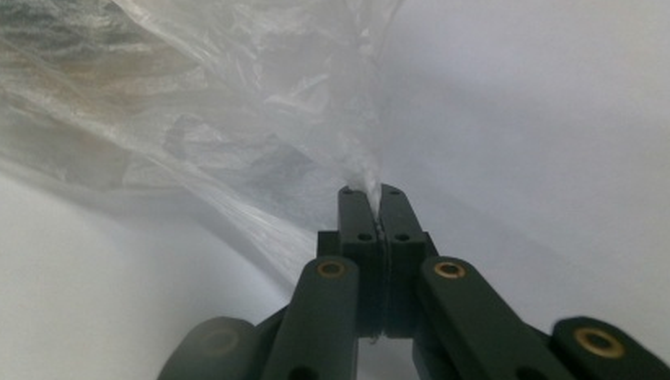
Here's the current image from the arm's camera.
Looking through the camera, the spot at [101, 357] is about 12 centimeters away.
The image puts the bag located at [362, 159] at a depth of 13 centimeters.
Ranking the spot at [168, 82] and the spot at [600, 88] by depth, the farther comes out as the spot at [168, 82].
